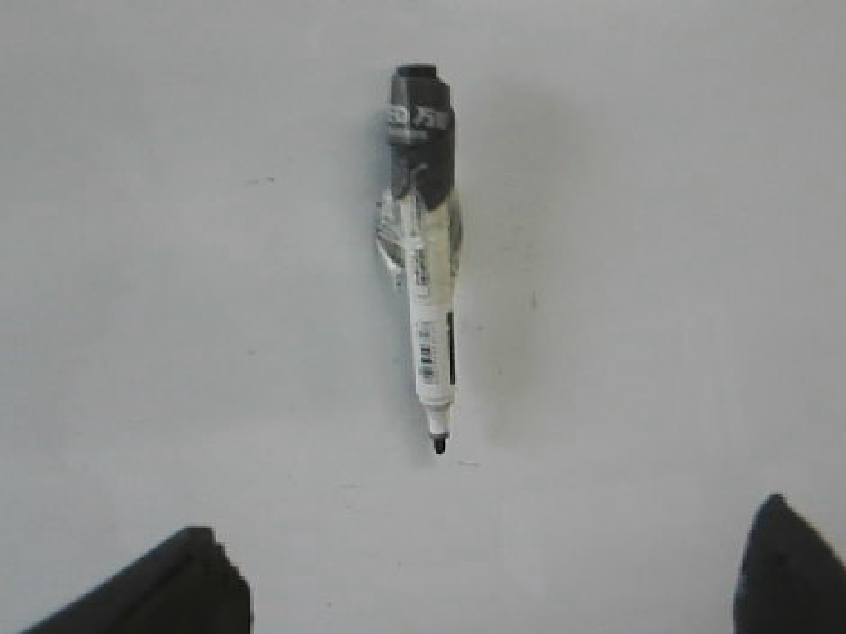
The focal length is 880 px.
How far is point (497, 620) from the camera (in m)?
0.375
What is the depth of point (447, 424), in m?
0.318
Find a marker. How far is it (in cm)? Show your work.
Pixel: (422, 251)
Endpoints: (418, 63), (418, 398)
Size in pixels = 398 − 63 = 335 px
Physical size ≈ 11.0 cm
Distance = focal length × physical size / size in pixels = 880 × 11.0 / 335 = 28.9 cm
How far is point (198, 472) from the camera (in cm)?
33.1
